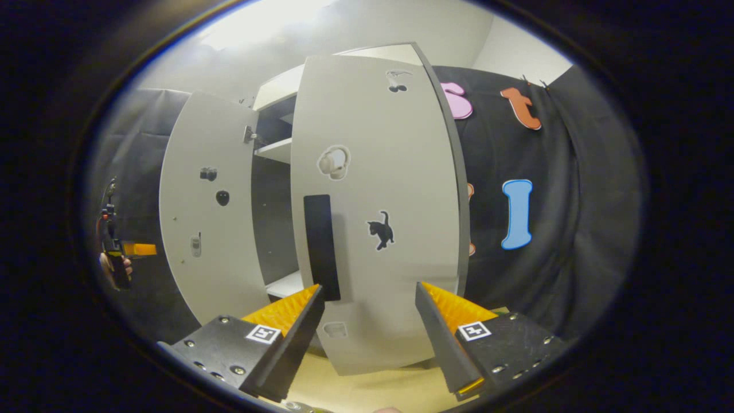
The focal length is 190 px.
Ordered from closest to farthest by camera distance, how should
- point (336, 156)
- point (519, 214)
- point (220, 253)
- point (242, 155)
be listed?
point (336, 156) < point (220, 253) < point (242, 155) < point (519, 214)

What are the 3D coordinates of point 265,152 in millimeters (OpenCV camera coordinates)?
(-293, -189, 444)

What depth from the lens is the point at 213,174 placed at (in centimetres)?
29.2

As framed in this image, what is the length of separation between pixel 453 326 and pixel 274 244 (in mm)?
551

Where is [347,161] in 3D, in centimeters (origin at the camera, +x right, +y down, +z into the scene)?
(-2.2, -6.1, 19.3)

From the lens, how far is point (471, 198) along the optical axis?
60.3 centimetres

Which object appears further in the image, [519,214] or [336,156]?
[519,214]

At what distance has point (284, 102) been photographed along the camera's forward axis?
0.414 m

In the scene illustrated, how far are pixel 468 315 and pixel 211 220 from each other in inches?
17.84

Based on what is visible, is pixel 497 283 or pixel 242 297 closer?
pixel 242 297

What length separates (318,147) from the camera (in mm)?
189

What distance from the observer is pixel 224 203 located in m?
0.329

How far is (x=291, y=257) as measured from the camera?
0.580m

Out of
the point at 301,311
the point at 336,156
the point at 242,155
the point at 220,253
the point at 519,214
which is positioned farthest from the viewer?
the point at 519,214

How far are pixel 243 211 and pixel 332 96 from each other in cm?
37.5

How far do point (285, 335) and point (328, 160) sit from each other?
184 millimetres

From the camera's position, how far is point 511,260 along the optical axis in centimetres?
56.4

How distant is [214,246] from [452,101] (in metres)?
0.957

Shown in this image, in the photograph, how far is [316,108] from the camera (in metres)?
0.189

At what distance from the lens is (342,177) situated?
0.192m

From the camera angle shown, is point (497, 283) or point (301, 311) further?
point (497, 283)

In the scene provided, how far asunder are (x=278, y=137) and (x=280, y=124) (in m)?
0.060

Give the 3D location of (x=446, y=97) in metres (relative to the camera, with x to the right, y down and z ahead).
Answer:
(0.332, -0.542, 0.579)
